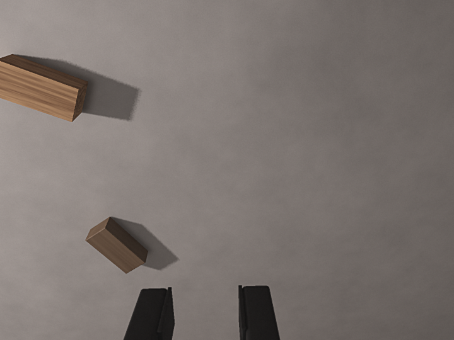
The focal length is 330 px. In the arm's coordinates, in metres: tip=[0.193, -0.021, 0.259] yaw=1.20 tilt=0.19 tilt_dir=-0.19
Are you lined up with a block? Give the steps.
Block: at (41, 87)
Spot straight below the gripper: (207, 120)
Gap right in the image ≈ -0.150 m
Gap up in the image ≈ 0.048 m
Image right, in the arm's axes = (cos(yaw), sin(yaw)) = (cos(1.20), sin(1.20)) = (0.362, 0.932)
Image up, in the arm's axes = (-sin(yaw), cos(yaw)) = (-0.932, 0.362)
Move = gap right × image right + gap up × image up = -0.150 × (0.362, 0.932) + 0.048 × (-0.932, 0.362) = (-0.099, -0.122) m
Goal = tip + move = (0.193, -0.021) + (-0.099, -0.122) = (0.094, -0.143) m
Length of the move = √((-0.099)² + (-0.122)²) = 0.157 m
Lined up (within 0.02 m)? 0.157 ≥ 0.02, so no
